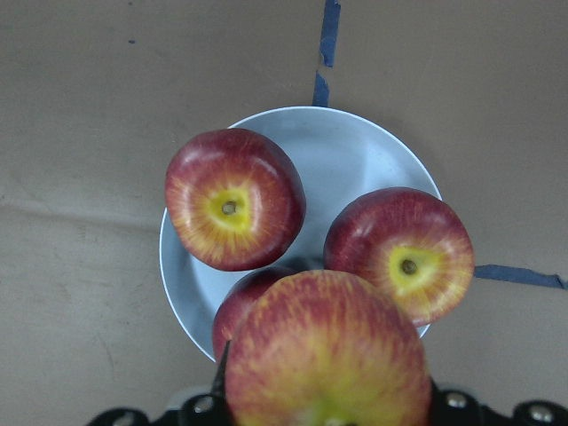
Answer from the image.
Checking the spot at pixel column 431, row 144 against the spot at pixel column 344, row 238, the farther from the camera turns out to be the spot at pixel column 431, row 144.
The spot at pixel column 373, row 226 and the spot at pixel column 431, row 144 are 9.2 cm apart.
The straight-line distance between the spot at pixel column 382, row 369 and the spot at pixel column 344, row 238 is 10.4 cm.
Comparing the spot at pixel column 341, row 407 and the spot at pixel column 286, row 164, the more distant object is the spot at pixel column 286, row 164.
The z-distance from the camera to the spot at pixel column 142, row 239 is 28.2 cm.
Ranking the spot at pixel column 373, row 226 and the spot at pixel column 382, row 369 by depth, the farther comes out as the spot at pixel column 373, row 226.
